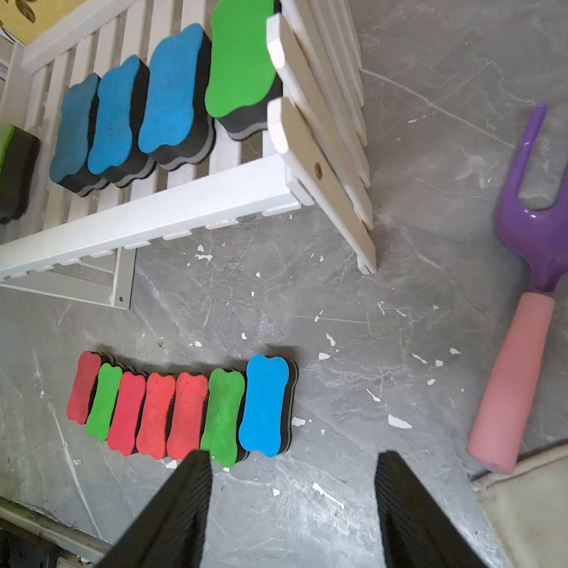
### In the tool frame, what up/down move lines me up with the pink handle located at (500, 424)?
65 millimeters down

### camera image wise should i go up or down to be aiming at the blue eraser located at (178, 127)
up

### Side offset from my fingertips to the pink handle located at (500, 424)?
124 millimeters to the right

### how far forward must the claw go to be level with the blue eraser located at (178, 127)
120 millimeters

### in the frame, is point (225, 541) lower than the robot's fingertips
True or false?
true

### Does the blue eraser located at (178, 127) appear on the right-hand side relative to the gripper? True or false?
false

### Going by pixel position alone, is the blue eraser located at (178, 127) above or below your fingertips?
above

